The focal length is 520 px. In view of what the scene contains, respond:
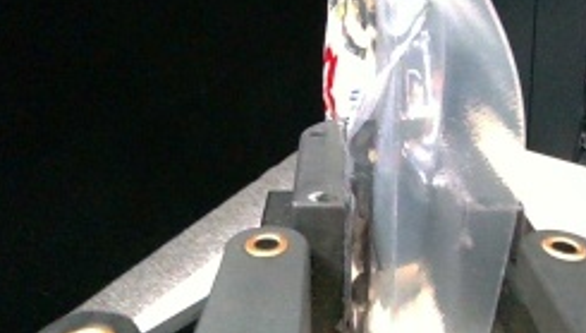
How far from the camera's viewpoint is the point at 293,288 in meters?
0.065

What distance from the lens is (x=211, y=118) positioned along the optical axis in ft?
3.369

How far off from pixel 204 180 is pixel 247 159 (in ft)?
0.358

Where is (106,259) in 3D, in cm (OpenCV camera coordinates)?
(-32.7, 16.3, 96.2)

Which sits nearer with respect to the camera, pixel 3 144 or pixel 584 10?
pixel 3 144

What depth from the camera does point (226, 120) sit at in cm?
105.5

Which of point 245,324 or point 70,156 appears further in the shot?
point 70,156

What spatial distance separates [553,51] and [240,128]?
72.2 centimetres

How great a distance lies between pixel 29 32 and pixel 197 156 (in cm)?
37.7

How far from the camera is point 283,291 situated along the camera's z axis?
6.5 centimetres

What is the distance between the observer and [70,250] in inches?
35.64

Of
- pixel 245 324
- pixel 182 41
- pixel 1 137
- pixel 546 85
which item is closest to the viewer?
pixel 245 324

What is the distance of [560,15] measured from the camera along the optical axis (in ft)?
3.496

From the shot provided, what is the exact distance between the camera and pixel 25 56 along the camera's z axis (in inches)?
30.01

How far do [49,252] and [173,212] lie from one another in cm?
23.0

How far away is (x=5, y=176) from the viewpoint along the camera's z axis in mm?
795

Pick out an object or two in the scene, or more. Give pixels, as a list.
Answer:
- clear printed plastic pouch [412,77]

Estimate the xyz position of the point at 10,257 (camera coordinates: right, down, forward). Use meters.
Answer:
(-0.429, 0.137, 0.839)
